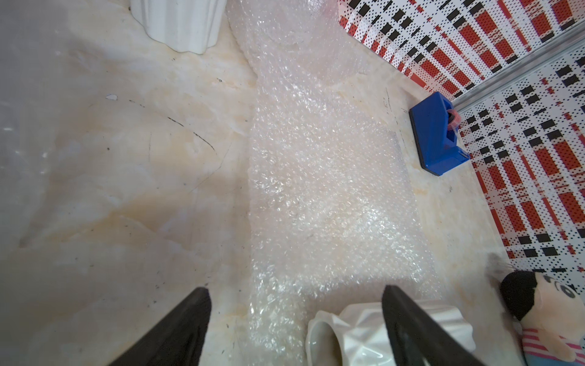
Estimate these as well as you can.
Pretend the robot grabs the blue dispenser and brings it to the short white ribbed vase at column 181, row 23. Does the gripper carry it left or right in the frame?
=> Left
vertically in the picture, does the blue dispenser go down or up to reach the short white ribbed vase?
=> Up
